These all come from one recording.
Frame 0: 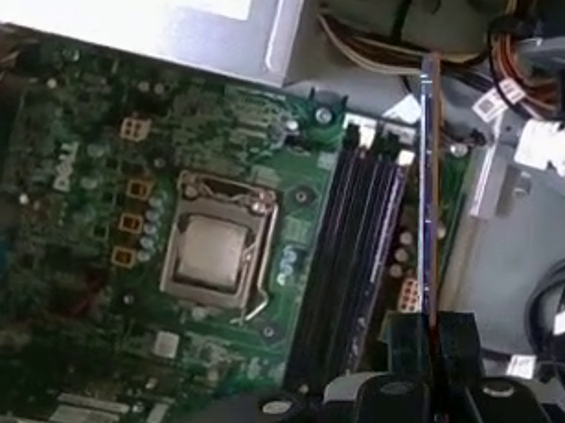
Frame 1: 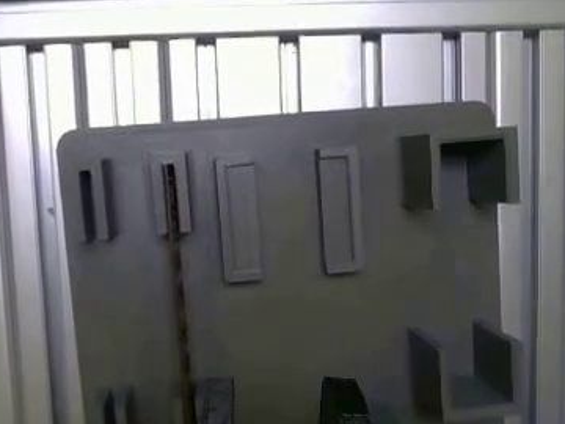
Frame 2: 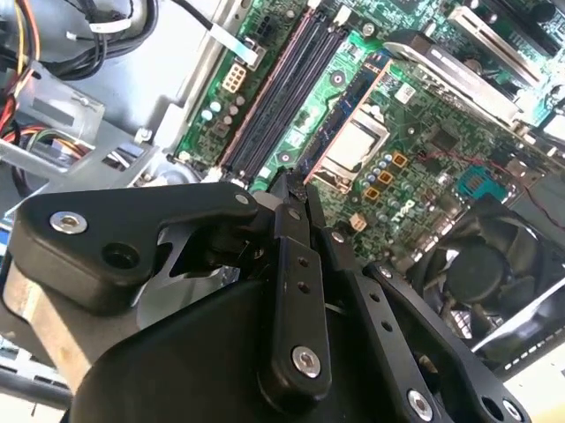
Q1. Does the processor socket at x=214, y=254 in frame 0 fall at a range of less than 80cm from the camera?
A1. Yes.

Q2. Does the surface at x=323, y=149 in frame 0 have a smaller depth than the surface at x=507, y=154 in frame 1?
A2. No.

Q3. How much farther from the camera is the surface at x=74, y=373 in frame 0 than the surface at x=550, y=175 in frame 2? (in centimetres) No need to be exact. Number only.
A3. 12

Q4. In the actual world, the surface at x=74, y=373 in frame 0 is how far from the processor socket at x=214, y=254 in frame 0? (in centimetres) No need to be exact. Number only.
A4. 9

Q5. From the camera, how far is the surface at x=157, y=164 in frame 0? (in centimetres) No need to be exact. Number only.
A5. 38

